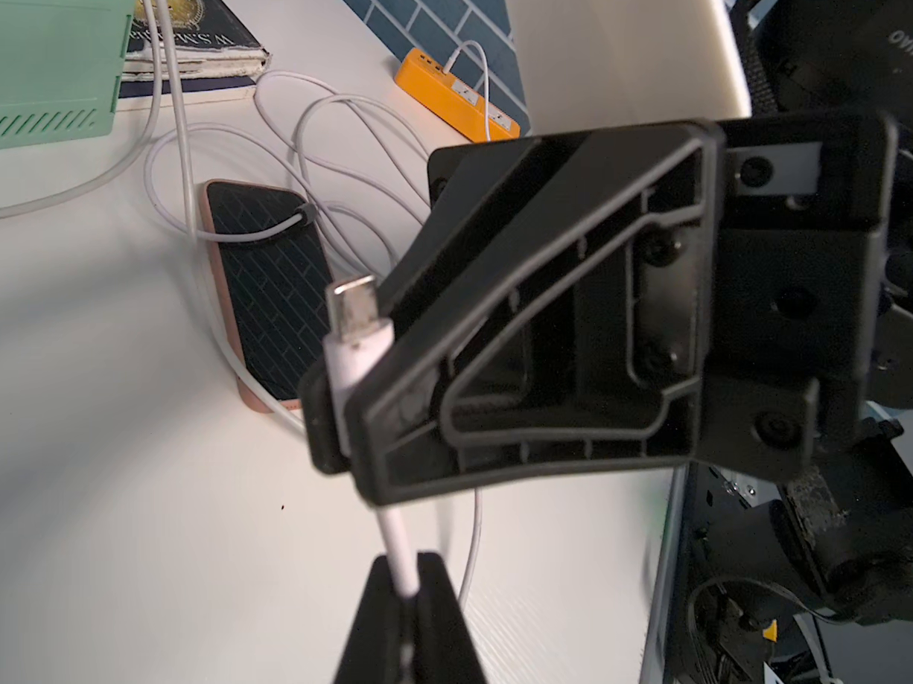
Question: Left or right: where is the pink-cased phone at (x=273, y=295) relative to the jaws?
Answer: Left

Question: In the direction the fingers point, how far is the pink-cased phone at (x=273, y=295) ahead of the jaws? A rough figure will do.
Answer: 181 mm

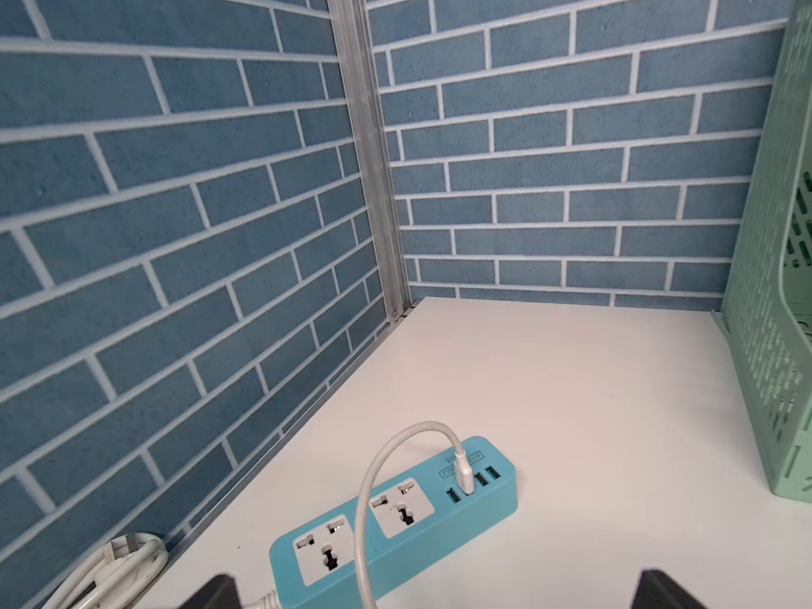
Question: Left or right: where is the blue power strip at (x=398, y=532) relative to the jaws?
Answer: Left

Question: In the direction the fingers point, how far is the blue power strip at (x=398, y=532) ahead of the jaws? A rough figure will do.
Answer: 105 mm

